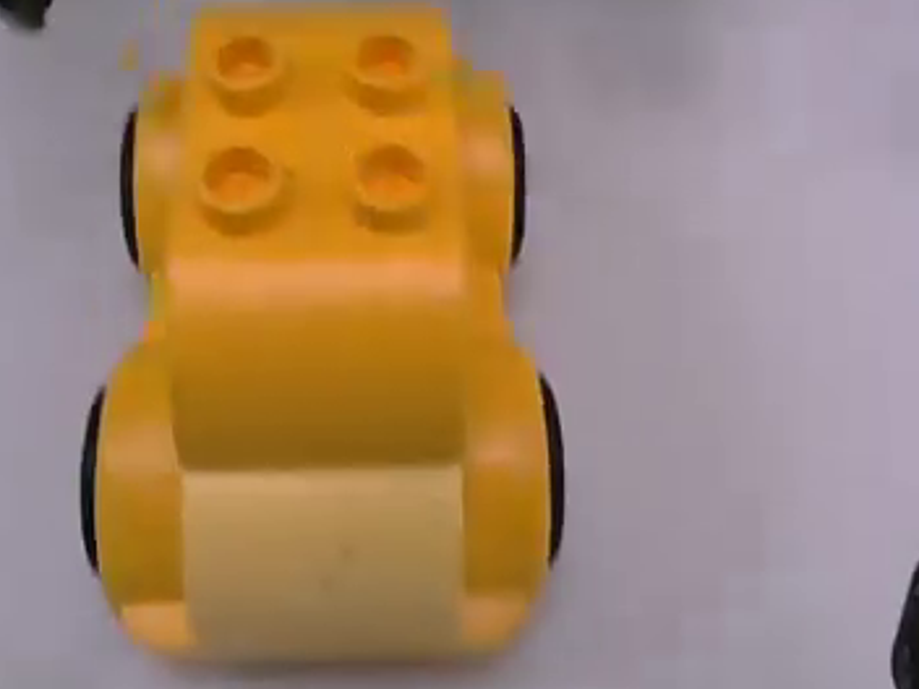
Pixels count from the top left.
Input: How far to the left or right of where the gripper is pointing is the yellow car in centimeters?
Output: Left 0.9cm
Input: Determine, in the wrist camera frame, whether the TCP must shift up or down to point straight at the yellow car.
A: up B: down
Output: A
